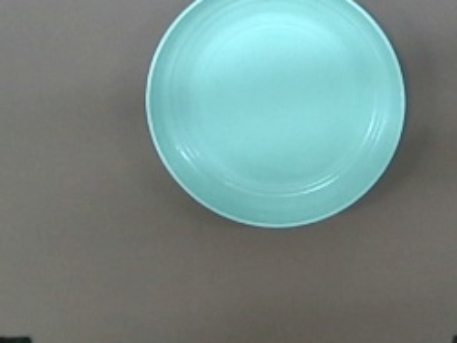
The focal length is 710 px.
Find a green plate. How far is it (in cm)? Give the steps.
Position in the image: (274, 84)
Opposite edges: (185, 10), (365, 191)
Apparent span = √((365 - 185)² + (191 - 10)²) = 255 px
Real span ≈ 19.7 cm
Distance = focal length · real span / apparent span = 710 · 19.7 / 255 = 54.9 cm
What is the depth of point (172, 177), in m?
0.582
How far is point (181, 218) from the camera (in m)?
0.588
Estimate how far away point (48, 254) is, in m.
0.599
